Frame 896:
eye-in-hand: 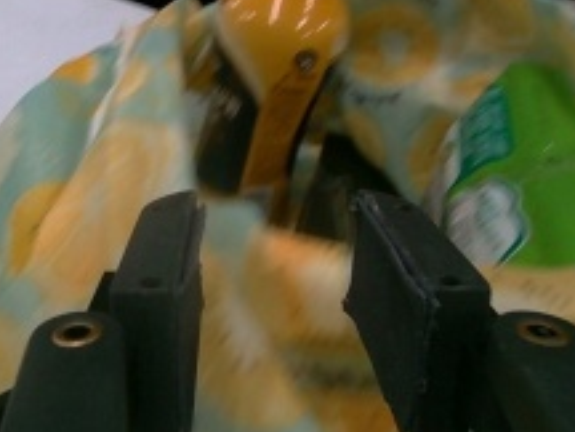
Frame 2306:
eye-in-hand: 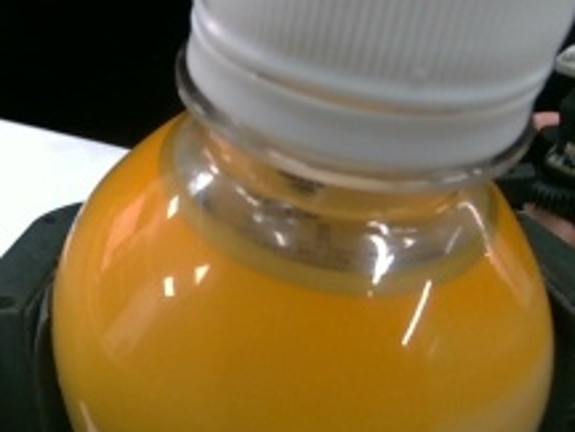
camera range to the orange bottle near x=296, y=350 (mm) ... 57
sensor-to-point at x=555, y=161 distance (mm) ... 292
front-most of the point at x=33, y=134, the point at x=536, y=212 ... point at x=536, y=212
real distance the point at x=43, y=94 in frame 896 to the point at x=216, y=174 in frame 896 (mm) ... 102
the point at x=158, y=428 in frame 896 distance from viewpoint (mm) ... 75
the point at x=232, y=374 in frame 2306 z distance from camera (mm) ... 57
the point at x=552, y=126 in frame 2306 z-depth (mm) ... 327
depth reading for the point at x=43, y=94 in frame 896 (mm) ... 195
